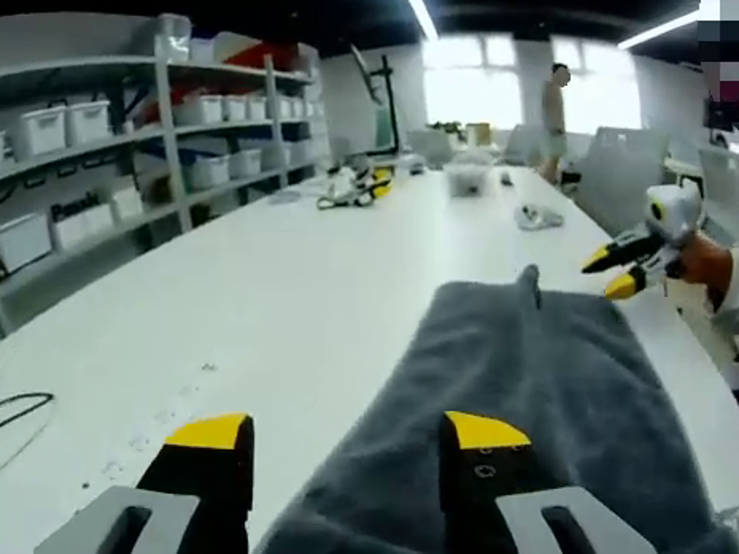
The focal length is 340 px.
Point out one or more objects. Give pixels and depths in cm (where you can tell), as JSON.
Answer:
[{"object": "white table", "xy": [243, 319], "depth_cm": 44.3}, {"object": "grey towel", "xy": [530, 383], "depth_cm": 27.9}, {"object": "person", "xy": [553, 113]}]

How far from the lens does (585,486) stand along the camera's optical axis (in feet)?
0.548

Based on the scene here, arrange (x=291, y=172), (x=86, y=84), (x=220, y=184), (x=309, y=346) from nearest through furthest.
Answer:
(x=309, y=346) < (x=86, y=84) < (x=220, y=184) < (x=291, y=172)

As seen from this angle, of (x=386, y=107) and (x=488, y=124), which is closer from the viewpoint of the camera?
(x=386, y=107)

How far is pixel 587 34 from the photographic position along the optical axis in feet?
12.027

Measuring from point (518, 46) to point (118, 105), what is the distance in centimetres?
572.4

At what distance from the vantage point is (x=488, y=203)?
2.990 feet

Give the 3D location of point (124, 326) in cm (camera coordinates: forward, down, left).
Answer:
(44.4, 8.4, 40.0)

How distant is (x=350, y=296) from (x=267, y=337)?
0.450 ft

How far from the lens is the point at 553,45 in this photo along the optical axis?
4067 millimetres

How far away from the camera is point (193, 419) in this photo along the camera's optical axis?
271 mm

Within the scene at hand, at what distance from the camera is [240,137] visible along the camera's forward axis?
139.38 inches

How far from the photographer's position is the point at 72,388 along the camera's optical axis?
29.5cm

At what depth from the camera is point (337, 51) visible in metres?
4.892

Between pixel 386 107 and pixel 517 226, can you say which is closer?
pixel 517 226

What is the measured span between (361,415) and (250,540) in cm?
14.4

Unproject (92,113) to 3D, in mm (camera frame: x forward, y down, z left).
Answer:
(1281, -952, 1583)

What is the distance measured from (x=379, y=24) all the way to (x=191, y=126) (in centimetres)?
359.9
